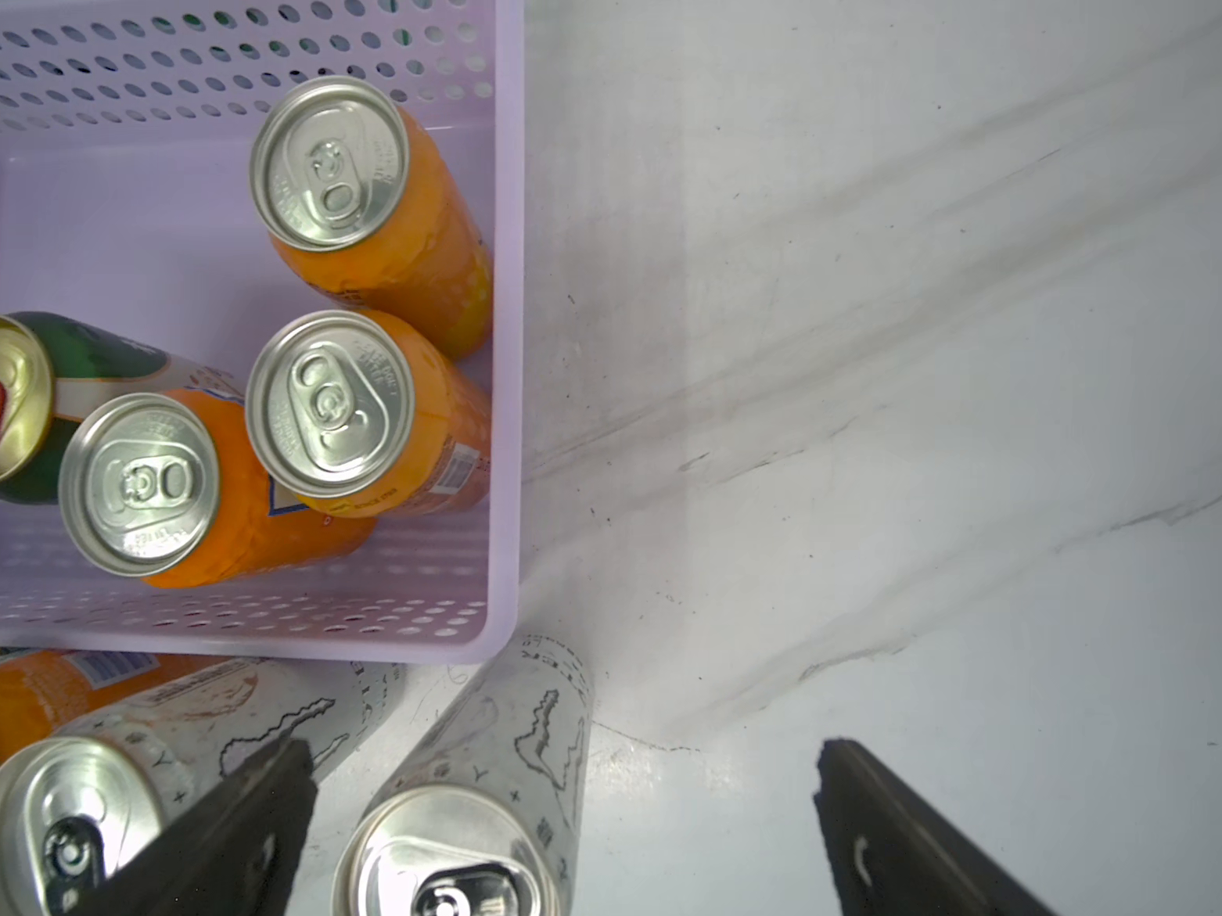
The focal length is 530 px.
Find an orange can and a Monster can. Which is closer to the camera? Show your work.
Orange can: at (357, 196), depth ≈ 16.6 cm
Monster can: at (461, 851), depth ≈ 12.2 cm
Compare the depths: 12.2 < 16.6
Closer: Monster can
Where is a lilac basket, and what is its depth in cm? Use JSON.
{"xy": [44, 138], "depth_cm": 29.8}
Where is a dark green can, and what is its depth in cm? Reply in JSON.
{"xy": [13, 375], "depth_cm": 17.4}
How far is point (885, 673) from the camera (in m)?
0.248
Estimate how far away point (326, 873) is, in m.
0.268
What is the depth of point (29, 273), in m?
0.305
